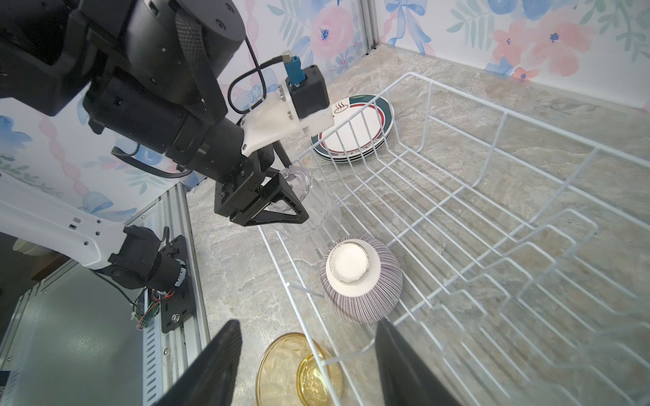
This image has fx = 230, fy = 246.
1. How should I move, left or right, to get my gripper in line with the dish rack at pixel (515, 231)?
right
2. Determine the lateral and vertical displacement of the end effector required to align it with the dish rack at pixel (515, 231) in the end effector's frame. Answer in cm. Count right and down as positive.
27.6, 7.8
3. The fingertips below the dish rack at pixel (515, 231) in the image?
yes
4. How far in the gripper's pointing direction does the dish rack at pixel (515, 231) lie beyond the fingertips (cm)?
18.5
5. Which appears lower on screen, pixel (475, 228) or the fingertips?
the fingertips
